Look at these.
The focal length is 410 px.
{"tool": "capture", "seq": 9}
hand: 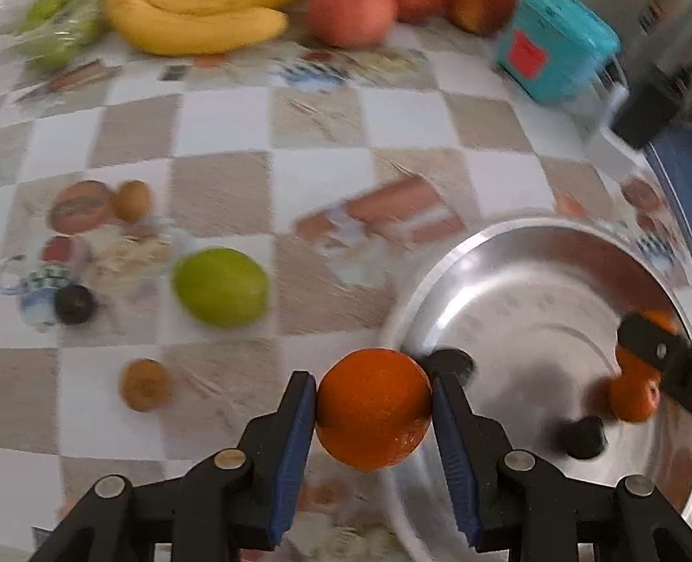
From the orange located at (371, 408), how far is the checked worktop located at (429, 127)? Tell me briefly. Approximately 229 mm.
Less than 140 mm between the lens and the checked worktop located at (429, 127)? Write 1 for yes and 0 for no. 0
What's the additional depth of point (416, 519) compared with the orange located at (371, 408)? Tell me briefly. Just about 47 mm.
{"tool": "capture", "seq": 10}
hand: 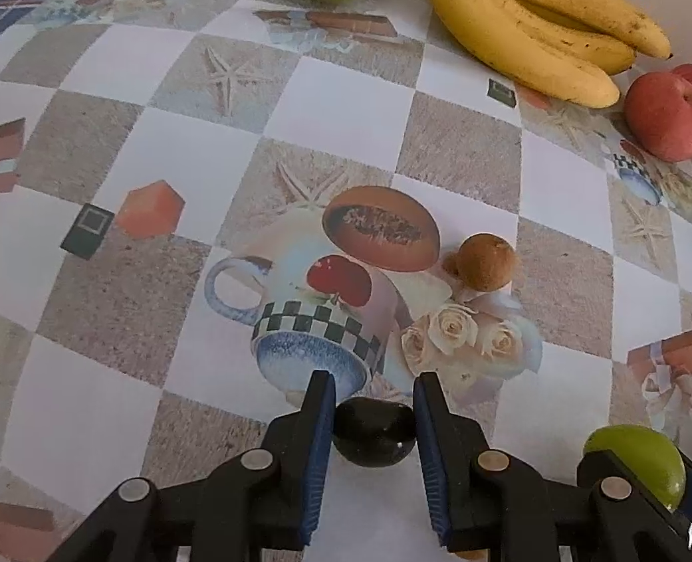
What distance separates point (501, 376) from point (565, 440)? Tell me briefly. Around 46 mm.
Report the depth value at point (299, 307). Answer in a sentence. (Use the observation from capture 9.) It's 220 mm away.
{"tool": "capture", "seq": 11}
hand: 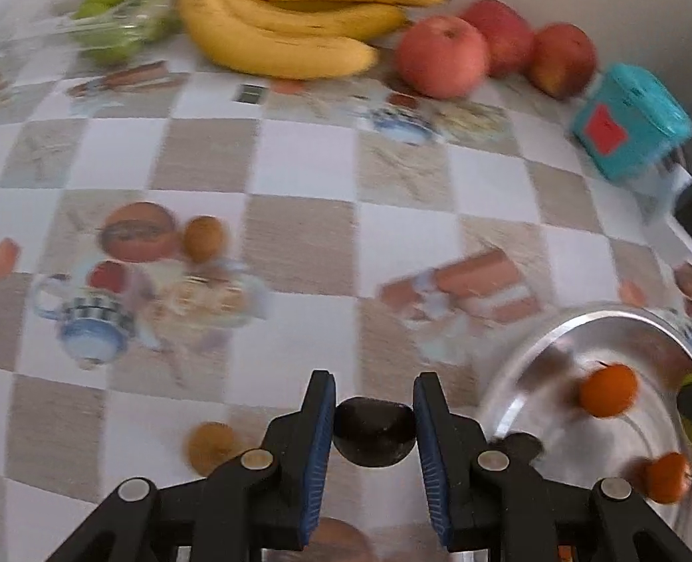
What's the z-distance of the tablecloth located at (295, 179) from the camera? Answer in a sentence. It's roughly 248 mm from the lens.
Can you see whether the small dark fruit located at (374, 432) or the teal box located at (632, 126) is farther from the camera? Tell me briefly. Farther: the teal box
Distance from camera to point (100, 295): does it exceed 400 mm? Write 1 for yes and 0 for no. 0
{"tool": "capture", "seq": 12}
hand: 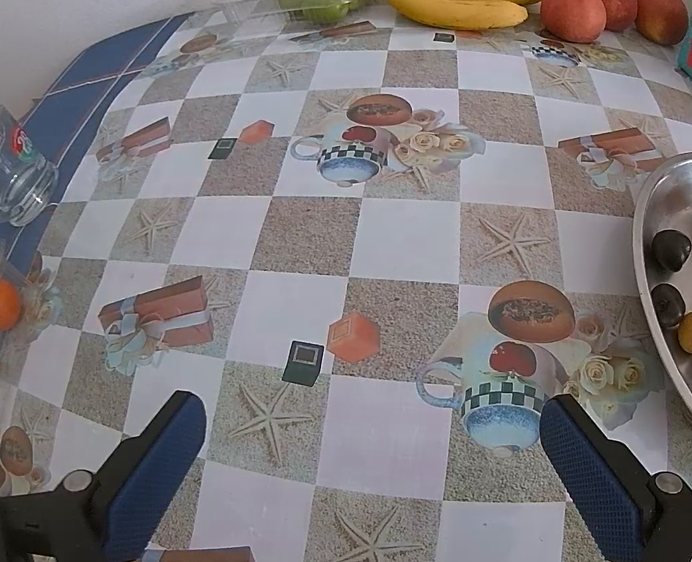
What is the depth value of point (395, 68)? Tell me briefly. Looks like 338 mm.
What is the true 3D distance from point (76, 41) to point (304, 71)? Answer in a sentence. That's roughly 577 mm.
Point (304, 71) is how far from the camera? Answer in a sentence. It's roughly 355 mm from the lens.
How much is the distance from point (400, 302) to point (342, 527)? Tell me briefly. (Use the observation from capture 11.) Close to 126 mm.
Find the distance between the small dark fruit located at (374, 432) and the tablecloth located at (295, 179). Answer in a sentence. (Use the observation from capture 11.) That's roughly 178 mm.
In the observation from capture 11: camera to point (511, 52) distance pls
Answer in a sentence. The camera is 301 mm from point (511, 52).
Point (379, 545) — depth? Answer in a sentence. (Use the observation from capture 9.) The depth is 174 mm.
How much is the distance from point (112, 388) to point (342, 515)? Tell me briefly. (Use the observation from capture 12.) Around 174 mm.
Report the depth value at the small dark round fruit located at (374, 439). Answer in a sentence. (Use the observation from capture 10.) I'd estimate 113 mm.
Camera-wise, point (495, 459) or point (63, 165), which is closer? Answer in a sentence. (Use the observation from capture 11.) That's point (495, 459).
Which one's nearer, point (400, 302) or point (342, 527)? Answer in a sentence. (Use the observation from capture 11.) Point (342, 527) is closest.
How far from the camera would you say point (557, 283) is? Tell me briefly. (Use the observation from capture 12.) Looks like 225 mm.
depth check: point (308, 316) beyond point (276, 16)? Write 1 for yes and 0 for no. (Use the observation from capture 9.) 0
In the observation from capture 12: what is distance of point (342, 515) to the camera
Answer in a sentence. It's 187 mm away.
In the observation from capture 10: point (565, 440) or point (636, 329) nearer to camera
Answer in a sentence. Point (565, 440) is closer to the camera.
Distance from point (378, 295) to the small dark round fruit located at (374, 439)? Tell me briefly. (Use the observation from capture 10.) Somewhere around 69 mm.
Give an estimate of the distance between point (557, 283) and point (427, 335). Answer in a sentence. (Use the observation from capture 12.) I get 88 mm.
